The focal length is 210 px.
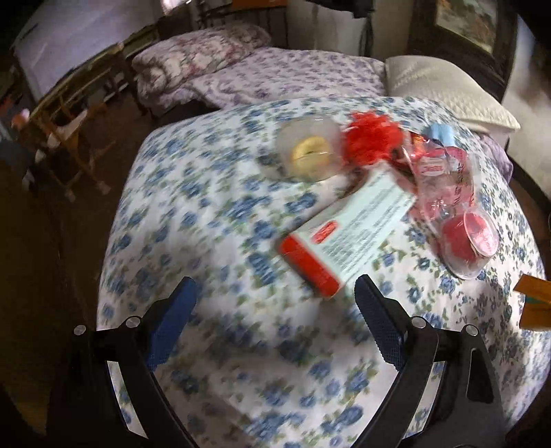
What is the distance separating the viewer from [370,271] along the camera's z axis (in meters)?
0.128

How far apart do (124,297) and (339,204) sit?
6.99 inches

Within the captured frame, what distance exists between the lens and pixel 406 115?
22.4cm

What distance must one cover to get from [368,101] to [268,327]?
292mm

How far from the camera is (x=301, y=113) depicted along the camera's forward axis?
227mm

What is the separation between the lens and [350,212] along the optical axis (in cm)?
12.6

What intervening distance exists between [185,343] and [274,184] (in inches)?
5.44

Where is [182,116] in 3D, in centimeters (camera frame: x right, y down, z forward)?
(-64.5, -71.3, 124.0)

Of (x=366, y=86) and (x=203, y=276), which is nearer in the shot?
(x=203, y=276)

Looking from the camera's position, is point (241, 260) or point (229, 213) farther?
point (229, 213)

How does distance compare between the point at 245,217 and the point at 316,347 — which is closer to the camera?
the point at 316,347

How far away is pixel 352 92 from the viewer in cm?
53.9

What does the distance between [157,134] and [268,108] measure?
153mm

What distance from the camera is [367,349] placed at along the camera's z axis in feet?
0.335

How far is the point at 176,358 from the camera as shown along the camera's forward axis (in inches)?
4.22

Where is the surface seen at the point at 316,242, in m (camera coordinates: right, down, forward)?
(0.024, 0.013, 0.120)

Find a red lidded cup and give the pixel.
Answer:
(468, 241)

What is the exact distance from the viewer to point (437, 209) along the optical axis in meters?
0.130

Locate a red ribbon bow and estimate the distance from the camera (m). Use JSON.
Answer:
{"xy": [372, 141], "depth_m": 0.136}
